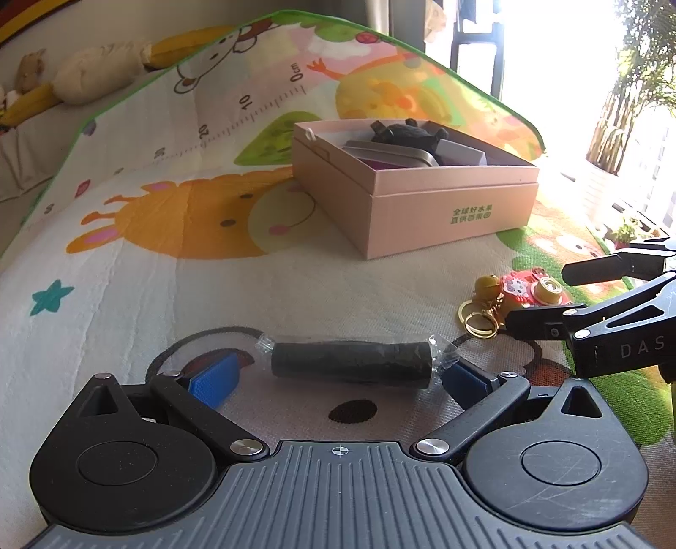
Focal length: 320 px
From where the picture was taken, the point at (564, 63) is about 152.0 cm away.
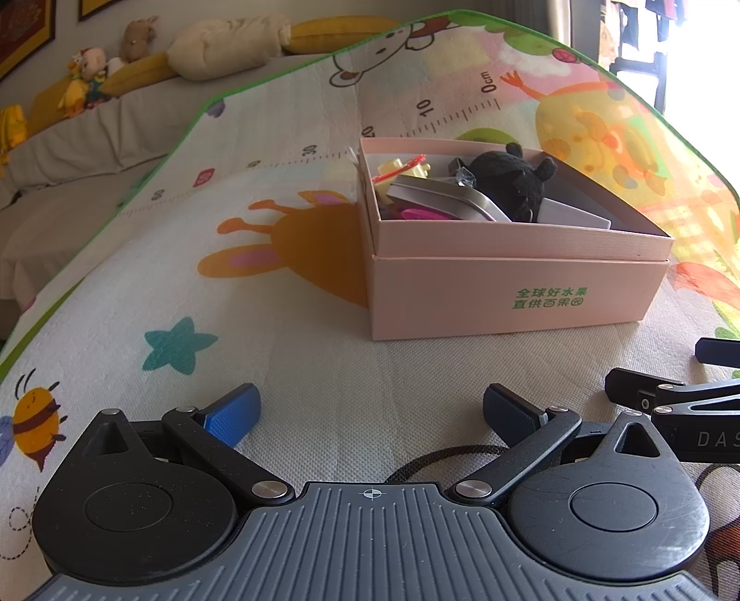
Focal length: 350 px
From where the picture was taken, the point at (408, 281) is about 15.1 cm away.
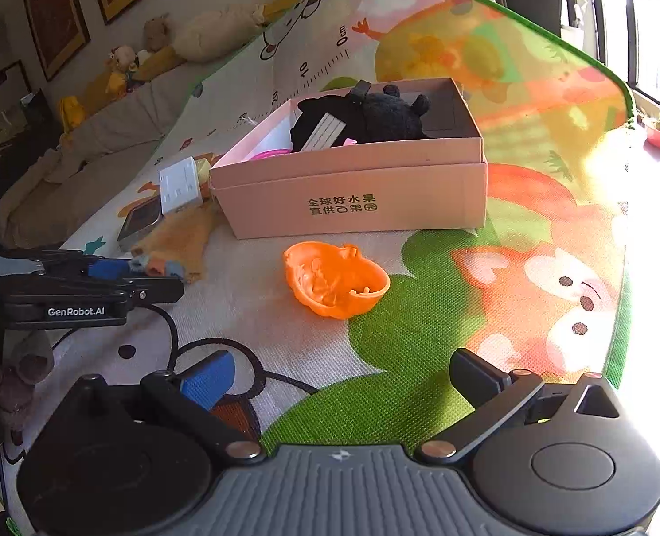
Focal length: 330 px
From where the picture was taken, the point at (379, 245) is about 23.0 cm away.
